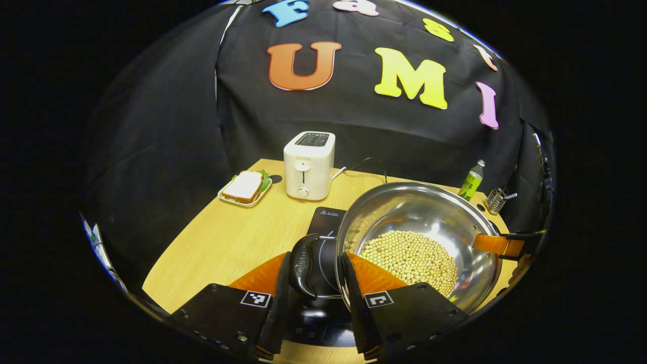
### Is the distance from the camera to the pot at x=419, y=242 smaller than the distance from the camera to the surface at x=378, y=105?
A: Yes B: No
A

### Is the distance from the camera to the surface at x=252, y=135 smaller than the distance from the camera to the dark cooktop at x=324, y=222?
A: No B: Yes
A

### Is the distance from the camera to the surface at x=352, y=227 smaller than the distance from the camera to the surface at x=244, y=180?
A: No B: Yes
B

### Is the distance from the camera to the surface at x=338, y=91 smaller than the distance from the camera to the surface at x=298, y=156?
A: No B: Yes
A

### i need the depth for the surface at x=227, y=247
A: 15 cm B: 28 cm
B

